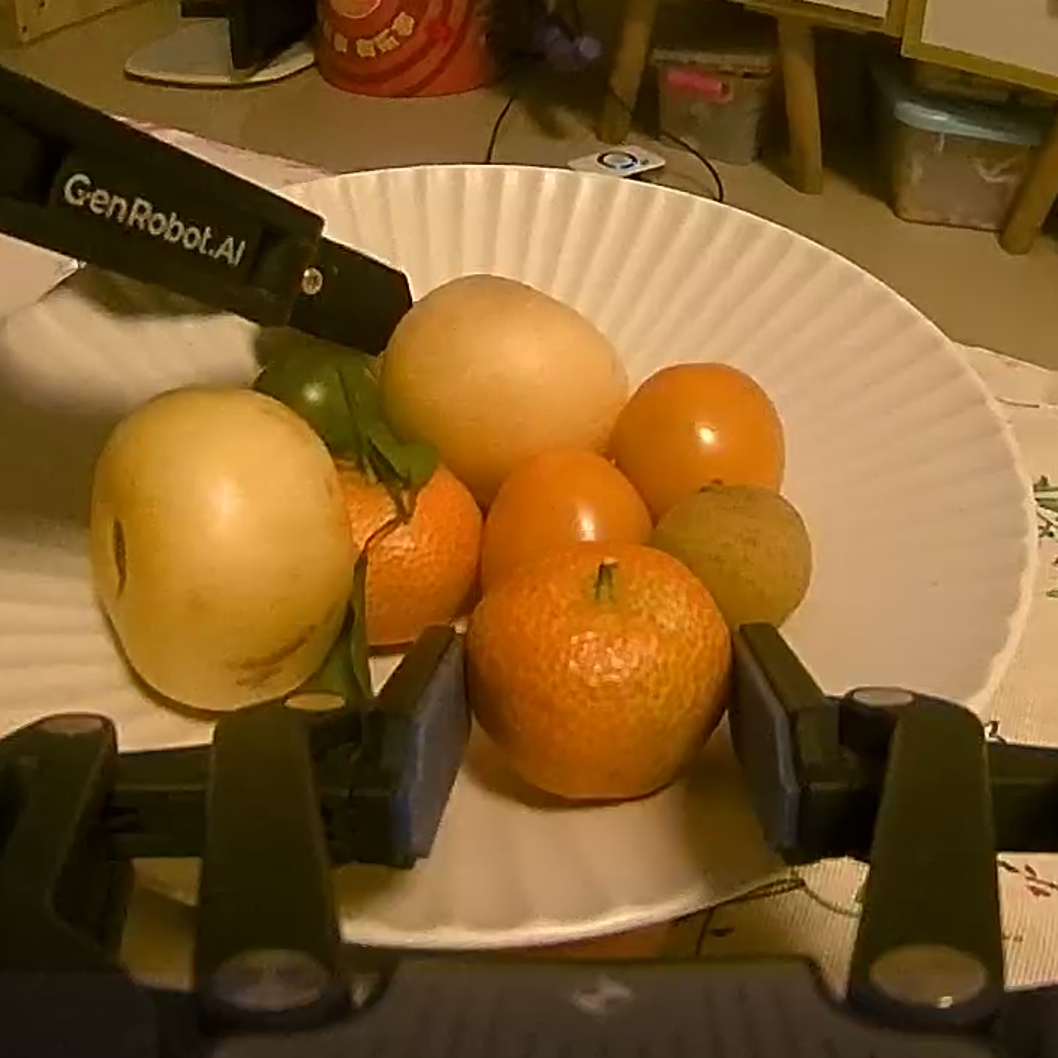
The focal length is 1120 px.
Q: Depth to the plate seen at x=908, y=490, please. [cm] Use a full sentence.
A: In this image, the depth of the plate seen at x=908, y=490 is roughly 21.1cm.
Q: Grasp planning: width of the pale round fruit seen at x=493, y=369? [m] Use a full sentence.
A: The pale round fruit seen at x=493, y=369 measures 0.043m across.
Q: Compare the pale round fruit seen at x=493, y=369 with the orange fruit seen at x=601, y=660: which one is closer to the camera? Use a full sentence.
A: Between the pale round fruit seen at x=493, y=369 and the orange fruit seen at x=601, y=660, the one more in the foreground is the orange fruit.
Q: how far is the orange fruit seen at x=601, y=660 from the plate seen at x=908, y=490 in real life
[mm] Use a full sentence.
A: As the crow flies, the plate seen at x=908, y=490 to the orange fruit seen at x=601, y=660 is 97mm.
